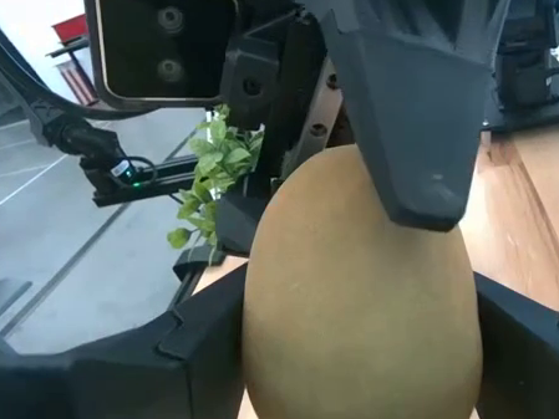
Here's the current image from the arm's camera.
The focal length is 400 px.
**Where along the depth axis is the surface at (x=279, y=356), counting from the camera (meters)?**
0.074

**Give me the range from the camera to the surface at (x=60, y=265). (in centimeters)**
235.4

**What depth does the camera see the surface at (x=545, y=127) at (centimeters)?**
42.3

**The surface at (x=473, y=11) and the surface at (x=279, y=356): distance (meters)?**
0.079

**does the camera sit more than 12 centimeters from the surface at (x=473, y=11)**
nope

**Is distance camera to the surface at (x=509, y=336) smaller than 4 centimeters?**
nope

